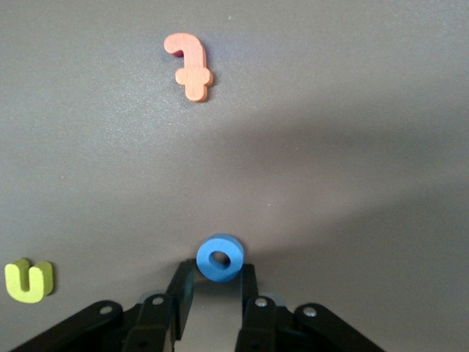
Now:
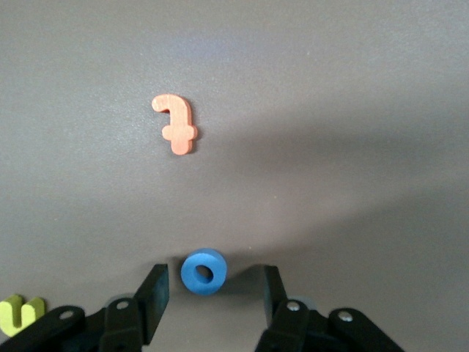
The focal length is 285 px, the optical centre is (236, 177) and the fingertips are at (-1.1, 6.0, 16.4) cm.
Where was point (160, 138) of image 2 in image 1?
[173, 86]
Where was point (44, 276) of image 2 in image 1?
[51, 239]
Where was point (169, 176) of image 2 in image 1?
[183, 127]
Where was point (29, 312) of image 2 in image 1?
[37, 275]
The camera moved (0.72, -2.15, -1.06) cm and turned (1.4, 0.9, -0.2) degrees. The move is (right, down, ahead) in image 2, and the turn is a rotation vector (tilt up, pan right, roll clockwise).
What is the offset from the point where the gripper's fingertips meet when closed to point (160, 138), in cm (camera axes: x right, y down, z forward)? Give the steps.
In image 1: (173, 86)
Lens distortion: small
Corrected for the turn = (173, 86) rotated by (-1.4, -0.9, 0.2) degrees = (169, 93)
Parallax in y = 93 − 138 = -45 px
Pixels from centre = 93 − 177 = -84 px
Depth = (focal length × move down − pixels from centre × move ahead) / parallax = (285 × (-2.15) − (-84) × (-1.06)) / (-45) = (-612.75 − 89.04) / (-45) = -701.79 / (-45) = 15.6 cm
Right of the camera = (x − centre x) × depth / focal length = (160 − 236) × 15.6 / 285 = -4.2 cm
Down from the camera = (y − centre y) × depth / focal length = (138 − 177) × 15.6 / 285 = -2.1 cm
From the fingertips = (right, down, depth) − fingertips = (-4.2, -2.1, 15.6) − (-1.1, 6.0, 16.4) = (-3.1, -8.1, -0.8) cm
If I closed now, would that point be between the fingertips? no
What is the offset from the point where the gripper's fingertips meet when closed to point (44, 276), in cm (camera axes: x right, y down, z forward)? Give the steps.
In image 1: (51, 239)
Lens distortion: small
Corrected for the turn = (51, 239) rotated by (-1.4, -0.9, 0.2) degrees = (43, 246)
Parallax in y = 246 − 276 = -30 px
Pixels from centre = 246 − 177 = 69 px
Depth = (focal length × move down − pixels from centre × move ahead) / parallax = (285 × (-2.15) − 69 × (-1.06)) / (-30) = (-612.75 − (-73.14)) / (-30) = -539.61 / (-30) = 18.0 cm
Right of the camera ≈ -12.3 cm
Down from the camera ≈ 6.3 cm
From the fingertips = (right, down, depth) − fingertips = (-12.3, 6.3, 18.0) − (-1.1, 6.0, 16.4) = (-11.2, 0.3, 1.6) cm
If I closed now, would that point be between the fingertips? no
